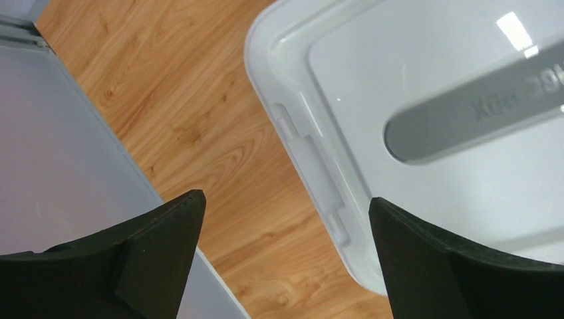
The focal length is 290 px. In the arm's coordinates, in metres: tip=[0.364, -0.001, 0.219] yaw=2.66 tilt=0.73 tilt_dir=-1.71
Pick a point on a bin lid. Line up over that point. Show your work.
Bin lid: pixel (410, 88)
Where the gripper would land: (307, 177)
Error right in the image ≈ 0.059 m
Error up in the image ≈ 0.058 m
Image right, in the arm's axes = (cos(yaw), sin(yaw)) = (cos(2.66), sin(2.66)) = (-0.886, 0.463)
Image up, in the arm's axes = (-sin(yaw), cos(yaw)) = (-0.463, -0.886)
Move = error right × image right + error up × image up = 0.059 × (-0.886, 0.463) + 0.058 × (-0.463, -0.886) = (-0.079, -0.024) m
Target = tip + move = (0.364, -0.001) + (-0.079, -0.024) = (0.285, -0.025) m
Distance to move = √((-0.079)² + (-0.024)²) = 0.083 m
Lined up to begin with (within 0.02 m)? 0.083 ≥ 0.02, so no
